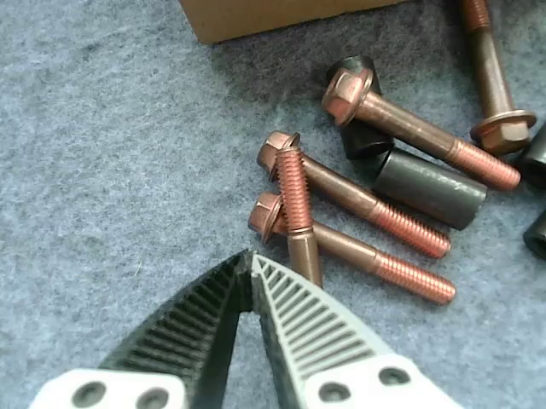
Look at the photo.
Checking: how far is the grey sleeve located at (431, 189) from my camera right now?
Looks like 0.127 meters.
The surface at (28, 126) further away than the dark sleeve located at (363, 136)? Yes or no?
yes
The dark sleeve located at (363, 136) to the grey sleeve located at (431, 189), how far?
The distance is about 0.029 meters.
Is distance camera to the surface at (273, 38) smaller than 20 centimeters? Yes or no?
yes
